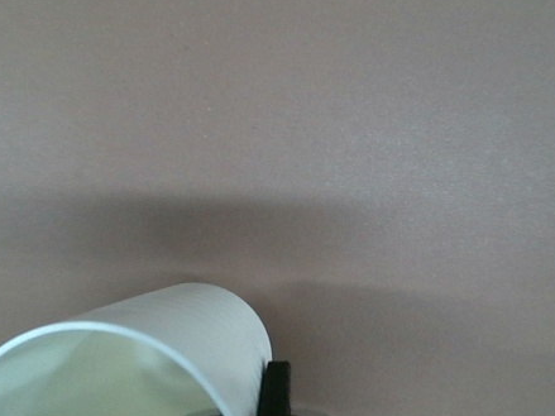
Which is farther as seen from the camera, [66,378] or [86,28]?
[86,28]

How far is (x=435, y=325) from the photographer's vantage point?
21.7 cm

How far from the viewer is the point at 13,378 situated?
13.3cm

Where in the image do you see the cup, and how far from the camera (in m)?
(114, 390), 0.178 m

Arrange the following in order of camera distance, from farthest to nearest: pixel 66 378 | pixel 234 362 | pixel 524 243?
1. pixel 524 243
2. pixel 66 378
3. pixel 234 362

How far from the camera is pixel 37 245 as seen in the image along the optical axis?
234 millimetres

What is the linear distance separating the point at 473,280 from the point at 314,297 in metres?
0.072

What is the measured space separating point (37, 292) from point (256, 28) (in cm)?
16.1

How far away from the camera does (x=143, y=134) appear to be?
0.752 ft

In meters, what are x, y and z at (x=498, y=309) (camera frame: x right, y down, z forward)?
(0.099, 0.045, 0.215)

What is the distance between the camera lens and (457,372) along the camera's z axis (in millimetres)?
217

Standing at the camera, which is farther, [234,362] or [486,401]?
[486,401]

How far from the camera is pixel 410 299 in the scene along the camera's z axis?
0.218 meters

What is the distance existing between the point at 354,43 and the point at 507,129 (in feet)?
0.257

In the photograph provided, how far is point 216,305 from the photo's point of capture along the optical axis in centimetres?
17.3

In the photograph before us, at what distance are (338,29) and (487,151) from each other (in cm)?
8.6

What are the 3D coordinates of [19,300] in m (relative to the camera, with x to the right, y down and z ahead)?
(-0.123, 0.044, 0.236)

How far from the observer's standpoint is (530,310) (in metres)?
0.213
